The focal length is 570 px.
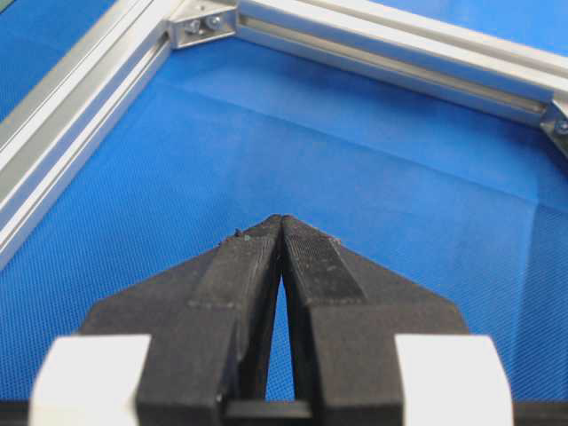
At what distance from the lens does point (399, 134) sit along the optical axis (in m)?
0.297

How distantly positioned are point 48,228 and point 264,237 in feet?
0.508

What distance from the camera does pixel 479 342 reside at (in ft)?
0.234

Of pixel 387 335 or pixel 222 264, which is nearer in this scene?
pixel 387 335

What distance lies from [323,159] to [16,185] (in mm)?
142

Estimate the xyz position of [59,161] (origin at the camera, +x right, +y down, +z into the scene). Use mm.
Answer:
(-97, -22, 256)

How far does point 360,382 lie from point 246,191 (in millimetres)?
207

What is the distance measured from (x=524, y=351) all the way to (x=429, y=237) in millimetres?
62

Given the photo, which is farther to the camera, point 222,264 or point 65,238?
point 65,238

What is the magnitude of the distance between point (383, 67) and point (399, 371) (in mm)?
269

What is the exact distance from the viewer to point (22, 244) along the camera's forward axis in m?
0.244

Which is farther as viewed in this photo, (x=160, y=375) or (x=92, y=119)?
(x=92, y=119)

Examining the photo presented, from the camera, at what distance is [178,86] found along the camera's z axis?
12.15 inches

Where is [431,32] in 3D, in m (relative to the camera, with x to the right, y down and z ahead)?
(0.085, -0.096, 0.306)

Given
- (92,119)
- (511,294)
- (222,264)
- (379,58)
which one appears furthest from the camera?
(379,58)

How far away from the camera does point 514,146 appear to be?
0.975ft

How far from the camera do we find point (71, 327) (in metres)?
0.224

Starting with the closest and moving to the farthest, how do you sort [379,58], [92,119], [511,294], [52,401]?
[52,401] → [511,294] → [92,119] → [379,58]

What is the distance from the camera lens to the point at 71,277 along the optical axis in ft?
0.777

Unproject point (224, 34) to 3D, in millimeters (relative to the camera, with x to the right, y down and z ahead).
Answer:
(-29, -102, 329)

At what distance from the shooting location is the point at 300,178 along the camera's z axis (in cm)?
27.5

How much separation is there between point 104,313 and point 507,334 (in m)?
0.200

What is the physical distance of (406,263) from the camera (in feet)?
0.822
